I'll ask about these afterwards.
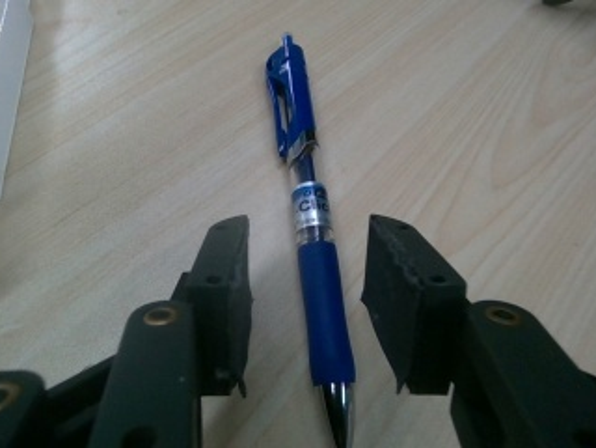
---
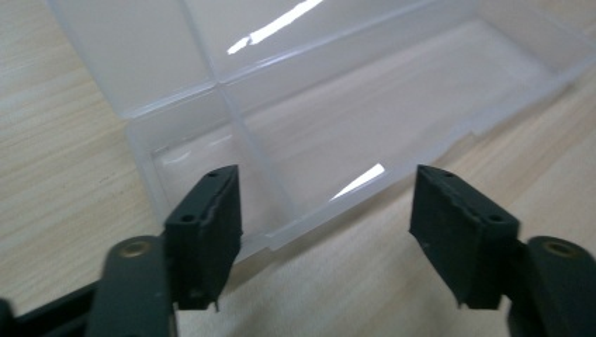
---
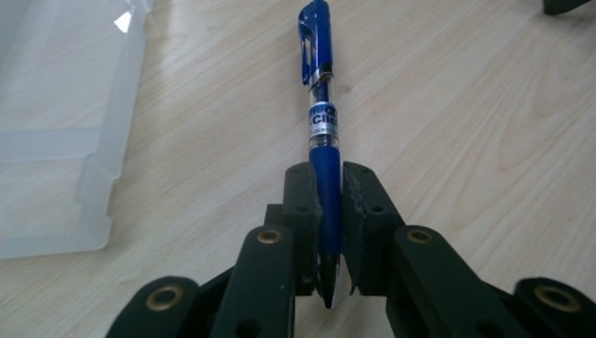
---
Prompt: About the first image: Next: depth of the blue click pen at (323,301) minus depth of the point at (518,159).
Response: -50 millimetres

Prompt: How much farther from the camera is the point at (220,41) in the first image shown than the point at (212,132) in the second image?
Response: 23 millimetres

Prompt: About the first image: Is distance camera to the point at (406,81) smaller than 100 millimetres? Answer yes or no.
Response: No

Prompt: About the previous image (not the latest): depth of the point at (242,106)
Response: 152 millimetres

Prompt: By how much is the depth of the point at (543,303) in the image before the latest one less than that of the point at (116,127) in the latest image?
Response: 82 millimetres

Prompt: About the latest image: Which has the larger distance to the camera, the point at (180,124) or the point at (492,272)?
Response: The point at (180,124)

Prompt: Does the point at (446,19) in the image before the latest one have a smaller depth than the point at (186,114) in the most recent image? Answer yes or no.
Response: No

